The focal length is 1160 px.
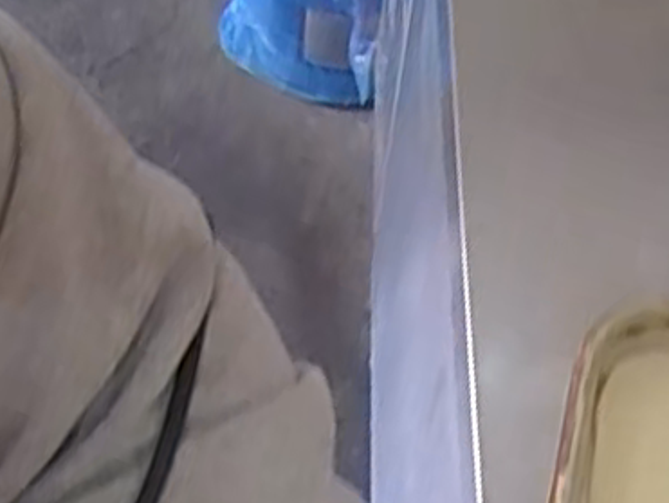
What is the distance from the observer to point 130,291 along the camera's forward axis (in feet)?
0.896

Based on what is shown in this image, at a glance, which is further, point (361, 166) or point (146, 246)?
point (361, 166)

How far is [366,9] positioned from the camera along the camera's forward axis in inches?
57.66

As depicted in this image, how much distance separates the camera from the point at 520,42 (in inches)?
33.23

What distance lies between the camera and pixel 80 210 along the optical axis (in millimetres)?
272

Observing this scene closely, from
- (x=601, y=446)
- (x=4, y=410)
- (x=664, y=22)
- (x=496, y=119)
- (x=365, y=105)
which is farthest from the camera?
(x=365, y=105)

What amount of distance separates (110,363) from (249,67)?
1.500 meters

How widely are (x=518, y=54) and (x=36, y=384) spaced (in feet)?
2.094

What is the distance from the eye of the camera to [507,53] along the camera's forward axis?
2.811ft

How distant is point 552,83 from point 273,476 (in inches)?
23.50

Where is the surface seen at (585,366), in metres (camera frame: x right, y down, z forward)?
(0.091, 0.042, 0.426)

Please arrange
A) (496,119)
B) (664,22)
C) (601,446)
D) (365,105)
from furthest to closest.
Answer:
(365,105)
(496,119)
(664,22)
(601,446)

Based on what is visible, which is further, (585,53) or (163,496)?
(585,53)

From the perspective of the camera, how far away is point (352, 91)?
161.0 centimetres

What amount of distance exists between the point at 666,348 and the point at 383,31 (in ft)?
3.510

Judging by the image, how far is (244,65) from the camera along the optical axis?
174.9 cm

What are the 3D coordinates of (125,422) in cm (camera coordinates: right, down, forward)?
(-5.1, 4.1, 28.4)

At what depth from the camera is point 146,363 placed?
0.286m

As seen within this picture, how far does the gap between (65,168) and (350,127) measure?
141.6cm

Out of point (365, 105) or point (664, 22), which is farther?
point (365, 105)

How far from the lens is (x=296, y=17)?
1.585 m

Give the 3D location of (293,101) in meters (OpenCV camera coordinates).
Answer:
(-0.062, -0.223, 1.730)

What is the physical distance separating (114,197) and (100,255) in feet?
0.052
